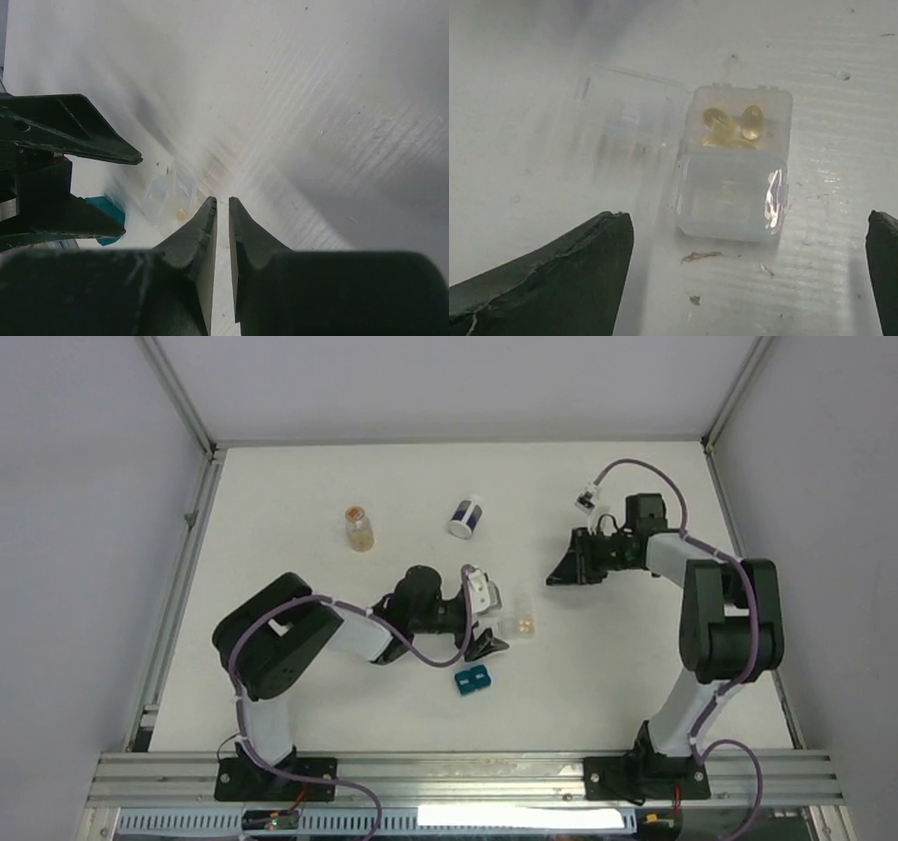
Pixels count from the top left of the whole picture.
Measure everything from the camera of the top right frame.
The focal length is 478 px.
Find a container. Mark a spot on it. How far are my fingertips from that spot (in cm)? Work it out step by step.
Where the fingertips would meet: pixel (745, 224), depth ≈ 14.9 cm
Container: pixel (733, 175), depth ≈ 19.3 cm
Forward = object depth - fingertip depth = 19.3 - 14.9 = 4.4 cm
Right of the fingertips ≈ -0.5 cm
Down from the fingertips ≈ -1.5 cm
Total distance = √(forward² + right² + down²) = √(4.4² + (-0.5)² + (-1.5)²) = 4.7 cm
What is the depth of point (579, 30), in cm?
22.7
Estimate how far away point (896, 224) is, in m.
0.13
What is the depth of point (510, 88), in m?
0.22
